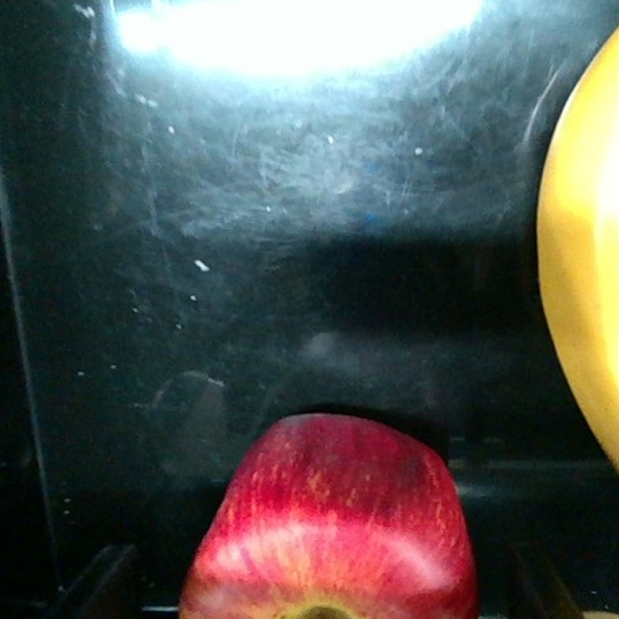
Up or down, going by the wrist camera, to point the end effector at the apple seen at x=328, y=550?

Up

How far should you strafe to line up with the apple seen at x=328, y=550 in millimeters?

3 millimetres to the right

